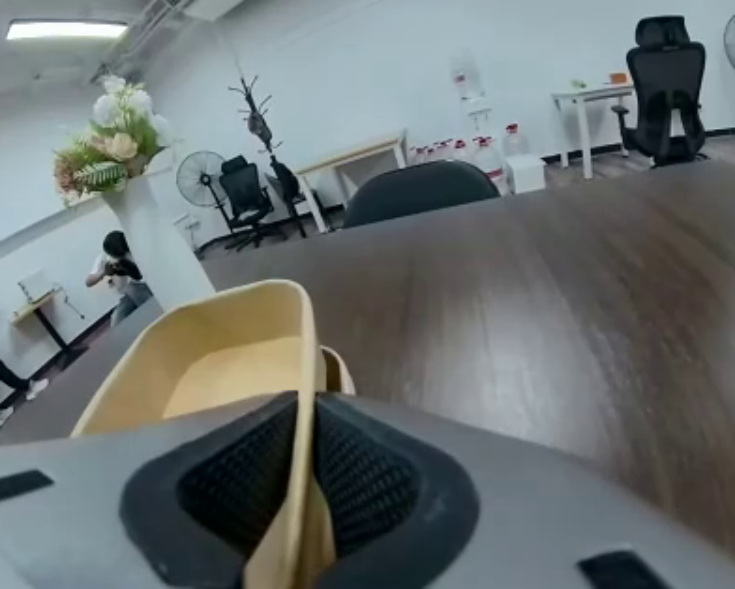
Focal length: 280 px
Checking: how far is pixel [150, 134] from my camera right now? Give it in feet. 0.9
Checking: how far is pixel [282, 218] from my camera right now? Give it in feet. 11.1
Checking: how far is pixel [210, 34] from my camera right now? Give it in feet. 7.1
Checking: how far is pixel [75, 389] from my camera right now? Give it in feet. 1.0
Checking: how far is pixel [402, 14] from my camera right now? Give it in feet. 6.3
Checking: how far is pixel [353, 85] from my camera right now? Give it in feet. 7.9
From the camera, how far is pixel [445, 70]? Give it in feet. 7.2
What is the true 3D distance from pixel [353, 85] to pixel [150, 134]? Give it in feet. 9.4
